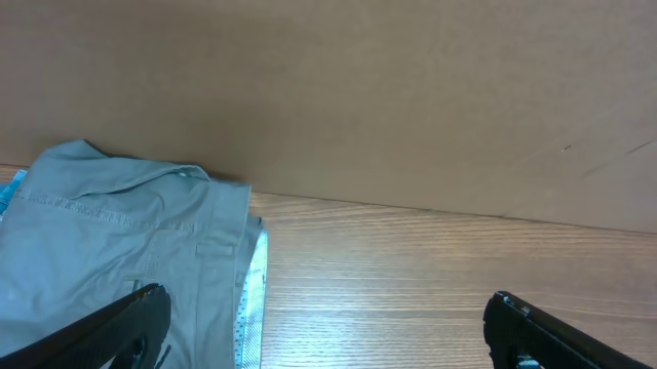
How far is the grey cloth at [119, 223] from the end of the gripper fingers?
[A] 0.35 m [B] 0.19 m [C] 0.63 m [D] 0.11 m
[A]
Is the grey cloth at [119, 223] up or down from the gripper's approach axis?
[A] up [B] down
[B]
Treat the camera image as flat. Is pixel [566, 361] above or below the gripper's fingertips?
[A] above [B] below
[B]
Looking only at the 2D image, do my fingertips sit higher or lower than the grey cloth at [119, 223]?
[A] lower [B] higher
[A]
